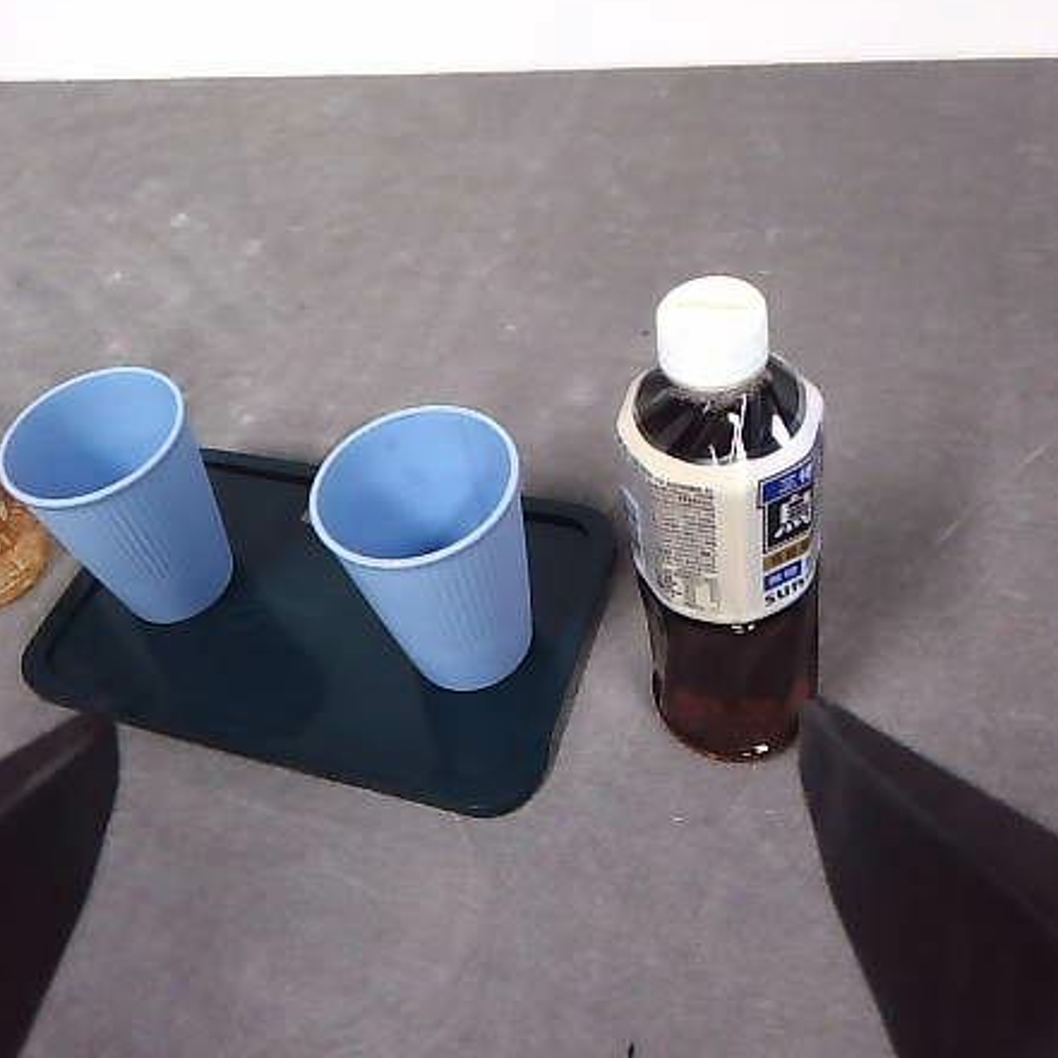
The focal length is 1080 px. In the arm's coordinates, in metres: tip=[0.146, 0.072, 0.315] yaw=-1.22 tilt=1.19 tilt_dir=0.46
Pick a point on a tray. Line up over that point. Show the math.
Tray: at (286, 675)
Spot straight below the gripper: below the image
Error right in the image ~ -0.152 m
Error up in the image ~ 0.227 m
Image right, in the arm's axes = (cos(yaw), sin(yaw)) = (cos(-1.22), sin(-1.22)) = (0.344, -0.939)
Image up, in the arm's axes = (-sin(yaw), cos(yaw)) = (0.939, 0.344)
Move = error right * image right + error up * image up = -0.152 * (0.344, -0.939) + 0.227 * (0.939, 0.344) = (0.161, 0.221) m
Target = tip + move = (0.146, 0.072) + (0.161, 0.221) = (0.307, 0.293) m
Length of the move = sqrt(0.161**2 + 0.221**2) = 0.273 m
Lined up before the move (within 0.02 m)? 0.273 >= 0.02, so no
